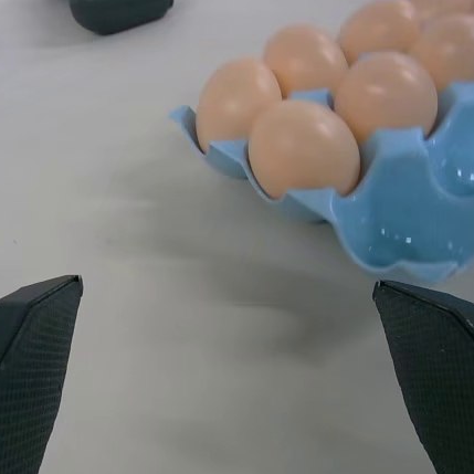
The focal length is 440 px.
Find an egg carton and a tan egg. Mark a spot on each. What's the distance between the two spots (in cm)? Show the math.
Egg carton: at (435, 200), depth ≈ 13.8 cm
Tan egg: at (387, 92), depth ≈ 14.9 cm
Difference in the image plane ≈ 4.1 cm
Depth difference = 14.9 − 13.8 = 1.1 cm
Total distance = √(difference in the image plane² + depth difference²) = √(4.1² + 1.1²) = 4.2 cm
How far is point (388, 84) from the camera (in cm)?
14.9
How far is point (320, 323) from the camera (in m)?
0.14
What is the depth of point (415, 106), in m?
0.15
